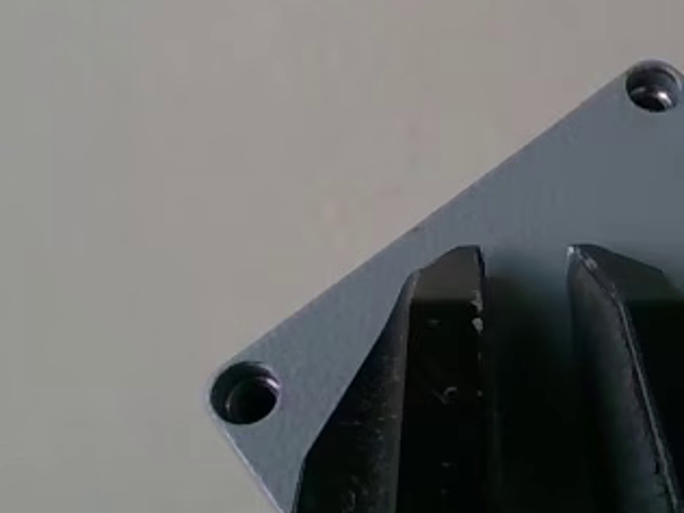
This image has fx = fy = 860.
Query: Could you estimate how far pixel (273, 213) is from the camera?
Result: 17.7 centimetres
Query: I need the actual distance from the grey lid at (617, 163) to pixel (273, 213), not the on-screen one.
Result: 8.3 centimetres
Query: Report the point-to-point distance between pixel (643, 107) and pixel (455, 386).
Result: 6.9 centimetres
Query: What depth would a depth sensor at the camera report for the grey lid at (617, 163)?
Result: 11.2 centimetres
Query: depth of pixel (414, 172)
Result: 18.3 centimetres
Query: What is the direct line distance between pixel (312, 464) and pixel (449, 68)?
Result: 14.5 centimetres
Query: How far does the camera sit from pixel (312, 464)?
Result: 6.8 centimetres
